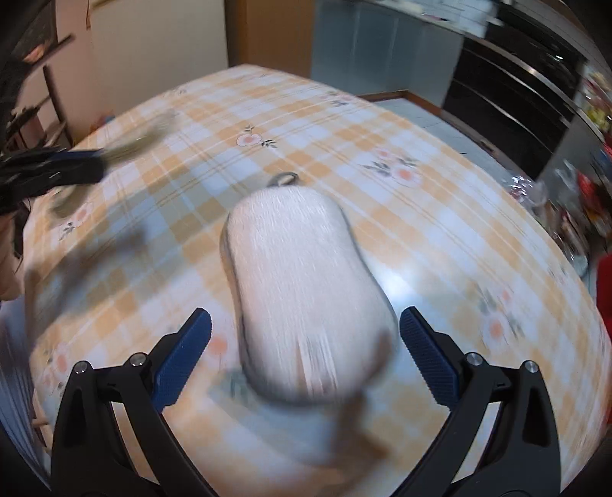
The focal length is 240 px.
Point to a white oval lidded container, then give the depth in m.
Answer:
(301, 291), 0.133 m

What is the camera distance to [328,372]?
0.358 feet

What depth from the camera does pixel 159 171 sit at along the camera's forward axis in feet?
0.707

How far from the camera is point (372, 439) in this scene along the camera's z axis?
10.1 centimetres

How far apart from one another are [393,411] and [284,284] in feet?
0.346

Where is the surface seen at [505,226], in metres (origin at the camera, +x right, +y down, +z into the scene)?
(0.228, -0.021, 0.197)

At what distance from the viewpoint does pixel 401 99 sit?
1513mm

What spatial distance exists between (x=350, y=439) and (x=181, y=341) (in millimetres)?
109

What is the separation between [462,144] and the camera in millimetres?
1238

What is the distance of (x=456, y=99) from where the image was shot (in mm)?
1218

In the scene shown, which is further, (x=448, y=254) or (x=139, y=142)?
(x=448, y=254)

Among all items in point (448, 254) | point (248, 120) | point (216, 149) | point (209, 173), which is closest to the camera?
point (448, 254)

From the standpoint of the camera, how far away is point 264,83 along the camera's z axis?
0.361 meters

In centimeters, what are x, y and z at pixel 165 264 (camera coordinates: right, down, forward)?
(-10.8, 1.5, 15.7)

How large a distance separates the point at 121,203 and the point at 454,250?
32.9cm

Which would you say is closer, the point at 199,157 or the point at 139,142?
the point at 139,142

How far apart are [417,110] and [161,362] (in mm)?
1961

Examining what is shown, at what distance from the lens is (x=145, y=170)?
8.59 inches
